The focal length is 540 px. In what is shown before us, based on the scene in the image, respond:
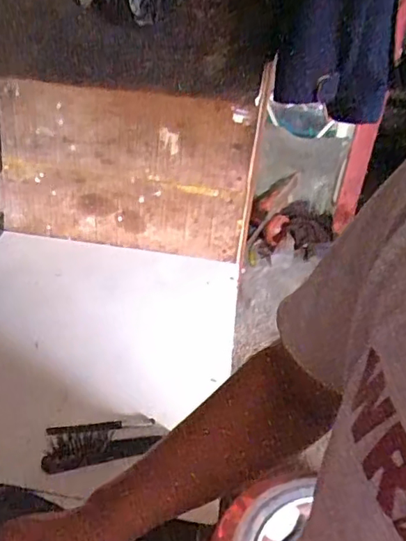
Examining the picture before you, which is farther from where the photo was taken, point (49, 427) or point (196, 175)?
point (196, 175)

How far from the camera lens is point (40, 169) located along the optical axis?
1.114 m

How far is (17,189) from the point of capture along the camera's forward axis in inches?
45.88

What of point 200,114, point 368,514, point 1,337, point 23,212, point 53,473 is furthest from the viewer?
point 23,212

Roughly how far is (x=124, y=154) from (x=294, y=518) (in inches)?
35.64

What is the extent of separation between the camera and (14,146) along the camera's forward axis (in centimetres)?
112.4

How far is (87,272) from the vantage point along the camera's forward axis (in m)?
1.145

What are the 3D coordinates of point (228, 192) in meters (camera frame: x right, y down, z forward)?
(0.049, -0.160, 1.119)

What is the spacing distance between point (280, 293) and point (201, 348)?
1287mm

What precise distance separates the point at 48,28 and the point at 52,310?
548mm

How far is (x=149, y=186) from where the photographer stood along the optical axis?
111.9 cm

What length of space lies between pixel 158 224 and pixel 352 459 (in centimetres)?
92.9

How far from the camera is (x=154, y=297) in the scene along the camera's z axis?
1.101 m

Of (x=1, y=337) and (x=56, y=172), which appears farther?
(x=56, y=172)

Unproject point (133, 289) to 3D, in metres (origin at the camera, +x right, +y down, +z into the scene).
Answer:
(-0.148, 0.041, 1.116)

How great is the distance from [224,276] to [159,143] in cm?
31.1

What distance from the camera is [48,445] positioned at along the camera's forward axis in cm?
75.3

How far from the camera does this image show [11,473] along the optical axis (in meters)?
0.732

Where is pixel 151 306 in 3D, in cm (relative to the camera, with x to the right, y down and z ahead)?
(-10.7, 7.4, 108.4)

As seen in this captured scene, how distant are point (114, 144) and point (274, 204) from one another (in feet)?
4.766

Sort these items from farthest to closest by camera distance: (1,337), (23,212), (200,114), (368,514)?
(23,212), (200,114), (1,337), (368,514)

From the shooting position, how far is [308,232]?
8.158 ft

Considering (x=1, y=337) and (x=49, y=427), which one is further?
(x=1, y=337)
